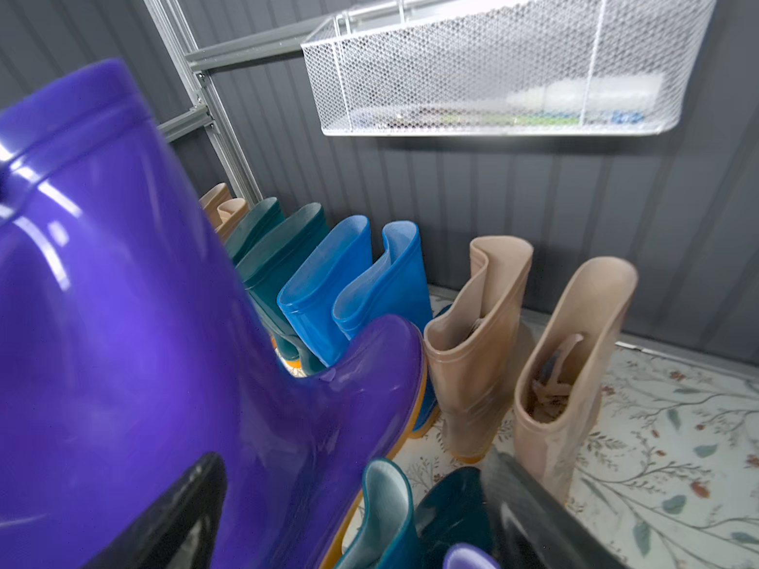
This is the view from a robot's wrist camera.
For alignment with the boot at x=604, y=284, is a left correction of the hand required?
[A] No [B] Yes

A

Question for the scene: gripper goes 40cm ahead in its facing direction — is the boot at x=604, y=284 still beyond it?
[A] No [B] Yes

A

